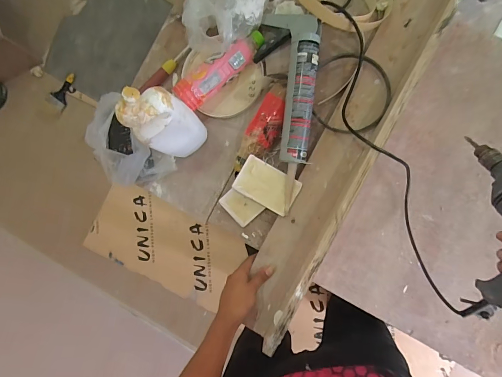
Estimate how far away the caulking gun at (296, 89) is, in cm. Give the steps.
Opposite edges: (290, 14), (290, 163)
Real size ~ 28.7 cm
Apparent size = 163 - 14 = 149 px
Focal length ~ 320 px
Distance from the camera = focal length * real size / apparent size = 320 * 28.7 / 149 = 61.6 cm
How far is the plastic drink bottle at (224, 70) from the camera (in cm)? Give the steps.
Opposite edges: (182, 101), (260, 31)
Real size ~ 21.0 cm
Apparent size = sqrt((260 - 182)**2 + (101 - 31)**2) = 105 px
Distance from the camera = focal length * real size / apparent size = 320 * 21.0 / 105 = 64.0 cm
